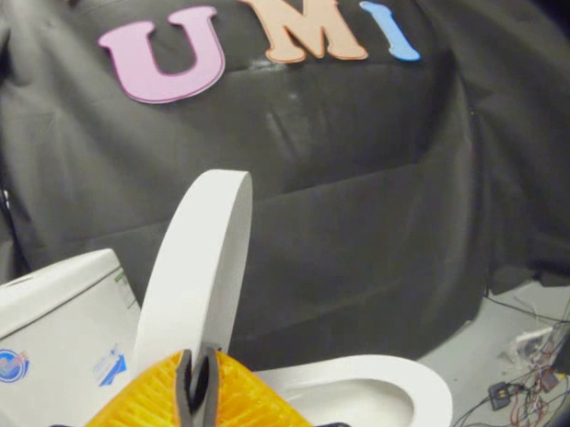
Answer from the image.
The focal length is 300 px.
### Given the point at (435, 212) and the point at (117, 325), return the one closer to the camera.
The point at (117, 325).

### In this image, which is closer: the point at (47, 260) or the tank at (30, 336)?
The tank at (30, 336).

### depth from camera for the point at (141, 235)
59.4 centimetres.

